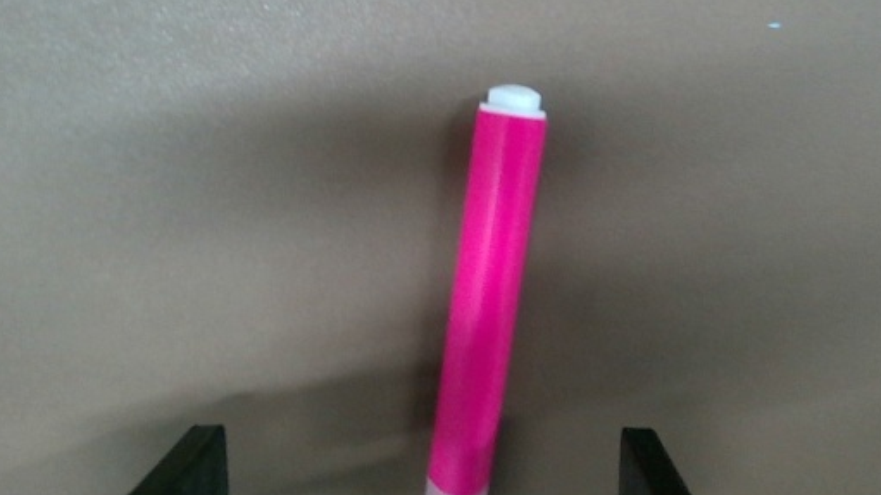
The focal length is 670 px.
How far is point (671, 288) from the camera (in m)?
0.165
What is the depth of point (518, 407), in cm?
16.9
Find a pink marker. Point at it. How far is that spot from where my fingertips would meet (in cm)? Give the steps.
Where the fingertips would meet: pixel (425, 443), depth: about 16.4 cm
Pink marker: pixel (506, 156), depth: about 14.0 cm
Forward = object depth - fingertip depth = 14.0 - 16.4 = -2.4 cm
Right of the fingertips: about 1.8 cm
Down from the fingertips: about -6.9 cm
Distance = sqrt(forward^2 + right^2 + down^2) = sqrt((-2.4)^2 + 1.8^2 + (-6.9)^2) = 7.5 cm
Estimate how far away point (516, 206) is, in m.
0.142
